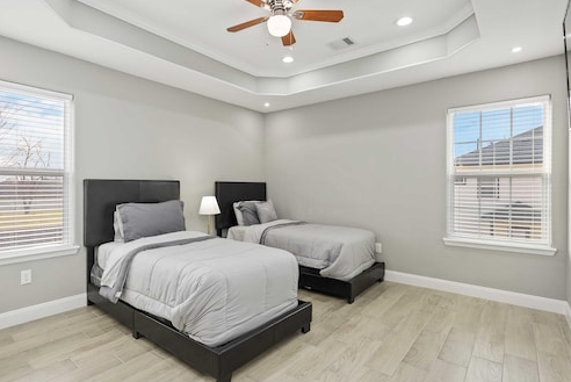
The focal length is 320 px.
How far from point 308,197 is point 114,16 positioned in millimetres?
3477

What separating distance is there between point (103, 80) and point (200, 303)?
2.81 metres

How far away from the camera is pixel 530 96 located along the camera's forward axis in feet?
11.5

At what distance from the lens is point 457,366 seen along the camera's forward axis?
2.36 m

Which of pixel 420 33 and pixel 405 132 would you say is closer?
pixel 420 33

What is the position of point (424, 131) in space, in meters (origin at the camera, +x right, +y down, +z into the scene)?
(1.75, -0.75, 4.14)

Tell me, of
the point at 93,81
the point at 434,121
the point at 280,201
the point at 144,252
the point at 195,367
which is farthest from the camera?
the point at 280,201

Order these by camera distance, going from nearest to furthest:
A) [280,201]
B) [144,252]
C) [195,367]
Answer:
[195,367] → [144,252] → [280,201]

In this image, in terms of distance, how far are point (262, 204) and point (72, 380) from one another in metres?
3.31

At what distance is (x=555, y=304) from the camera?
3.37 meters

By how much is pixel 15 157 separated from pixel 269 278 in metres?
2.62

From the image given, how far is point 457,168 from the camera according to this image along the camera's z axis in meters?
3.96

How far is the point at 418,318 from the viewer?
10.4 ft

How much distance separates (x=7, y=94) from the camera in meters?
2.79

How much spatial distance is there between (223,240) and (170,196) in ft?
4.17

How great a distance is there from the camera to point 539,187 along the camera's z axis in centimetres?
350

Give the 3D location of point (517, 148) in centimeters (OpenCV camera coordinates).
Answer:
(251, -47, 362)

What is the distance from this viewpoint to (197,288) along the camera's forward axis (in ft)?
6.94

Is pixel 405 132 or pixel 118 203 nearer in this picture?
pixel 118 203

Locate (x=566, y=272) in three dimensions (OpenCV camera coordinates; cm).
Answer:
(277, 80, 332)

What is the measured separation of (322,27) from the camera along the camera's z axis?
3269 mm

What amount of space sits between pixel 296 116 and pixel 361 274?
2781 mm
